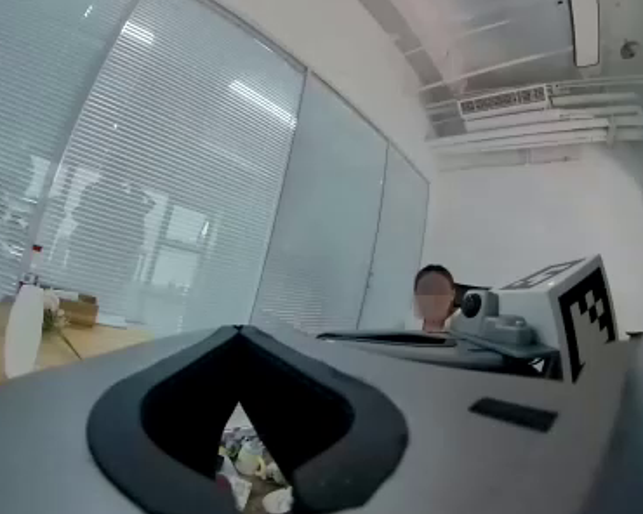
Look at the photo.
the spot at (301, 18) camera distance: 130 cm
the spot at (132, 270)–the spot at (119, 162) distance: 44 cm
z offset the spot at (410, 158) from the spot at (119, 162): 172 cm
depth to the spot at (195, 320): 110 cm
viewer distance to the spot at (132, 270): 87 cm
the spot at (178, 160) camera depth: 93 cm
